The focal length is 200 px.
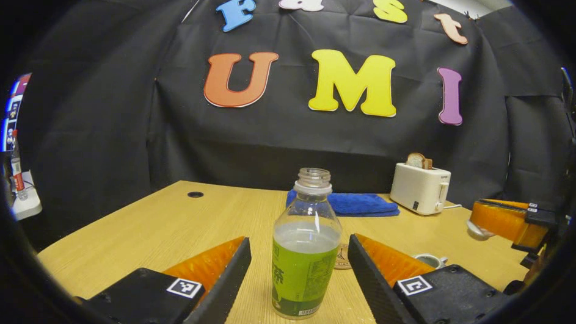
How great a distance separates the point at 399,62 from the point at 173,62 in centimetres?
97.0

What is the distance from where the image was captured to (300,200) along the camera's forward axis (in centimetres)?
13.9

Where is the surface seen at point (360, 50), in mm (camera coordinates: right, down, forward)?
(282, -500, 617)

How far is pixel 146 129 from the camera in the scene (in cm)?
65.1

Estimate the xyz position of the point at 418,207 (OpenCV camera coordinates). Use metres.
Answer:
(0.390, 0.158, 0.479)

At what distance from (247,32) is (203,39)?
0.208 m

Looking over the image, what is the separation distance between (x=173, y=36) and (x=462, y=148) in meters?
1.471

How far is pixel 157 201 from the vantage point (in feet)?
1.500

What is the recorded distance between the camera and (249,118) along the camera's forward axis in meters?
0.679

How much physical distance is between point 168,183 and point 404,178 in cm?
91.5

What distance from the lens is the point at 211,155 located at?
0.701 metres

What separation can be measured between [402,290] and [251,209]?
469 mm

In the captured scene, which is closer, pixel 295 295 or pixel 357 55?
pixel 295 295

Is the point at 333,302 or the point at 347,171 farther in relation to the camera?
the point at 347,171

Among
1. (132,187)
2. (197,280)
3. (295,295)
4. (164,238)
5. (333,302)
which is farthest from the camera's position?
(132,187)

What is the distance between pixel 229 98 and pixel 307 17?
0.545m

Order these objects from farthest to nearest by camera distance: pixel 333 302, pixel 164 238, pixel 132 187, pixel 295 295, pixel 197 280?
pixel 132 187
pixel 164 238
pixel 333 302
pixel 295 295
pixel 197 280

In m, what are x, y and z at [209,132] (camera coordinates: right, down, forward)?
(-0.295, -0.127, 0.686)

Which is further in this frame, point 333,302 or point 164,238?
point 164,238

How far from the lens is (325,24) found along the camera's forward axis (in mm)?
625

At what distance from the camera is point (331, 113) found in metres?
0.652

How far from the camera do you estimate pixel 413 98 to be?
0.614 meters

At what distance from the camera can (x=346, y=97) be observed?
0.639 m
